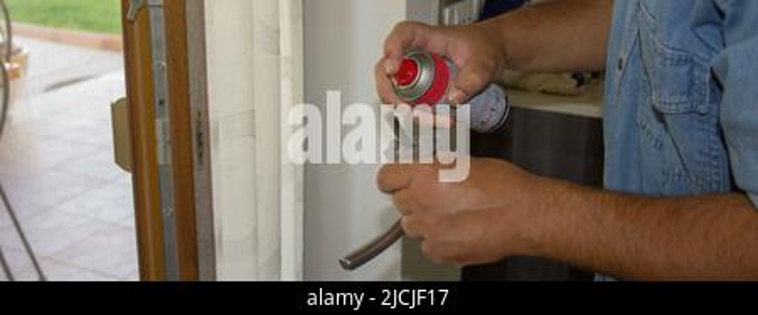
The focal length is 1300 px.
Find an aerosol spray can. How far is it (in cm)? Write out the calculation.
Position in the image: (437, 88)
Edge pixels: (401, 68), (507, 117)
Size in the image = sqrt((507 - 401)^2 + (117 - 68)^2) = 117 px
Real size ≈ 11.1 cm
Depth = focal length * real size / size in the image = 1300 * 11.1 / 117 = 123.3 cm
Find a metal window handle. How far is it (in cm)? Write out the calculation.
Position in the image: (373, 248)
Edge pixels: (344, 268), (401, 229)
Size in the image = sqrt((401 - 344)^2 + (268 - 229)^2) = 69 px
Real size ≈ 6.5 cm
Depth = focal length * real size / size in the image = 1300 * 6.5 / 69 = 122.5 cm
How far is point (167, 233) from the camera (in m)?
1.45
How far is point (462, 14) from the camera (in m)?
1.77
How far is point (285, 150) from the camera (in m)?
1.59
